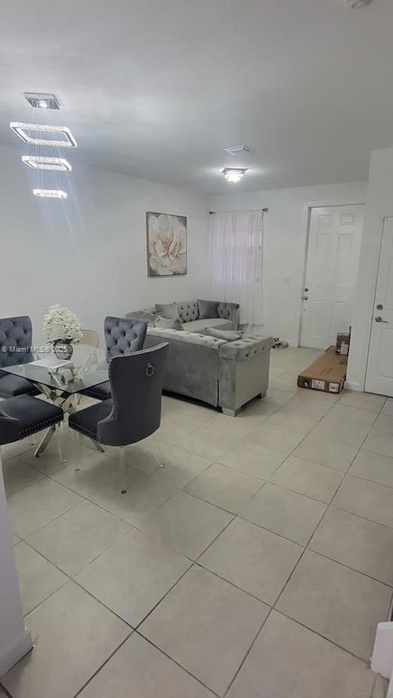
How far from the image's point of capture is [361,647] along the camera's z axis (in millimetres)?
1350

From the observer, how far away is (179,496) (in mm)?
2263

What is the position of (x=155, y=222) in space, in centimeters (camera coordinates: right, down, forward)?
(-62, -197, 546)

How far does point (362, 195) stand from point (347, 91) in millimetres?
3011

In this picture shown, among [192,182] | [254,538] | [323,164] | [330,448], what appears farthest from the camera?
[192,182]

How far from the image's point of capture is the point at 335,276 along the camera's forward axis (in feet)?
17.7

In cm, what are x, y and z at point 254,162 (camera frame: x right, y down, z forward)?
(70, -221, 409)

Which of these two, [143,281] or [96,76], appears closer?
[96,76]

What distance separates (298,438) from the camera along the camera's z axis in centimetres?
298

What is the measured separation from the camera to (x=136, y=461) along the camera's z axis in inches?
105

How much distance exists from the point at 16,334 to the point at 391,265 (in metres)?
3.85

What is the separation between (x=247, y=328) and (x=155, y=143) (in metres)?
3.71

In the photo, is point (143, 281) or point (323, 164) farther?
point (143, 281)

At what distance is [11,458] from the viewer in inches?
108

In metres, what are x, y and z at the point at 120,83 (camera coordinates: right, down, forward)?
(-0.48, -1.71, 2.29)

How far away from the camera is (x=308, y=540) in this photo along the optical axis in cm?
188

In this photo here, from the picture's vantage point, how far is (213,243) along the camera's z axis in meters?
6.56

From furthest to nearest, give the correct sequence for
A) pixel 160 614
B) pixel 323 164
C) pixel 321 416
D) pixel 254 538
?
pixel 323 164 > pixel 321 416 > pixel 254 538 > pixel 160 614

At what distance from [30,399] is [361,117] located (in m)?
3.36

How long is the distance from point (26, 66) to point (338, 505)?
3.25 m

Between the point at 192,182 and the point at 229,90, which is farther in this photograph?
the point at 192,182

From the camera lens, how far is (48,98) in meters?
2.50

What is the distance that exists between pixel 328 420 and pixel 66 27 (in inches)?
131
